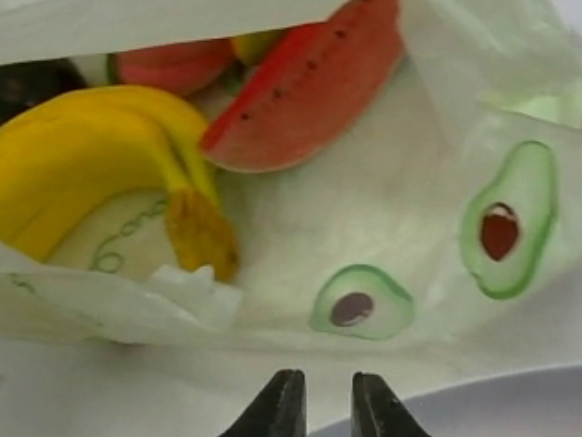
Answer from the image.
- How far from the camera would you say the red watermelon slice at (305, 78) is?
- Approximately 34.6 cm.
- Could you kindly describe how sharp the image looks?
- The image is rather soft and slightly blurry, with little fine detail.
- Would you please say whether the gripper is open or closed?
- The gripper is open, with a gap between its two dark fingertips.
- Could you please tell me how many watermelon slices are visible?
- One watermelon slice
